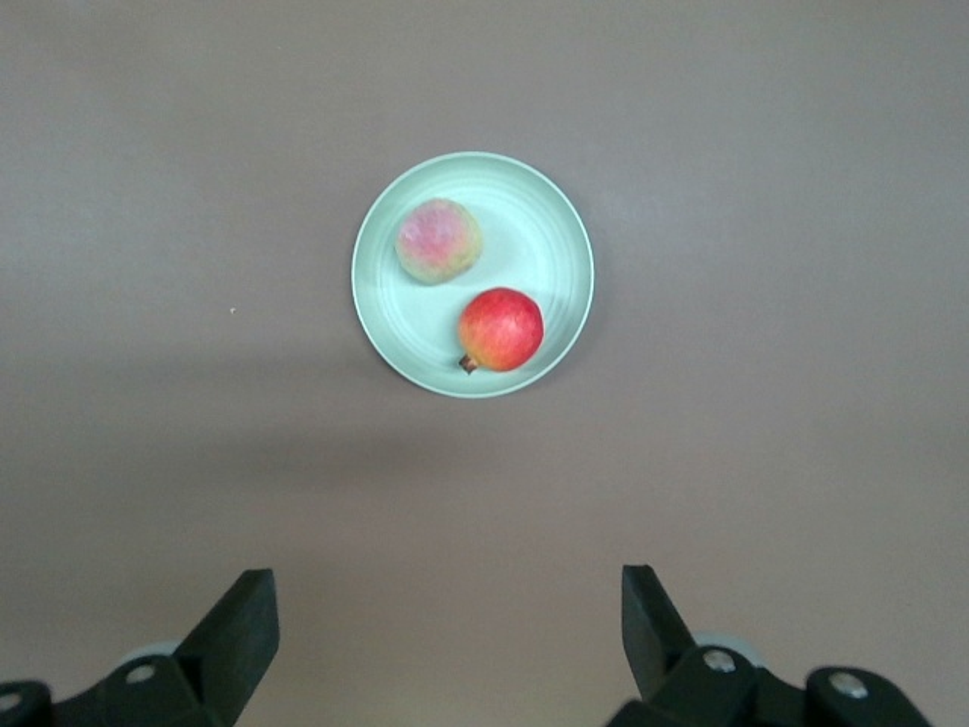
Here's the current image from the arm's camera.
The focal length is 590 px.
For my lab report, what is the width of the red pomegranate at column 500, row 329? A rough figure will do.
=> 3 inches.
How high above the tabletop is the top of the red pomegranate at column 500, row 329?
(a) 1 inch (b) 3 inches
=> b
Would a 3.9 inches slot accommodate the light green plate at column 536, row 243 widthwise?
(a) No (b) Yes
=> a
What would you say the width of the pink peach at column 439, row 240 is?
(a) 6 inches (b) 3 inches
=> b
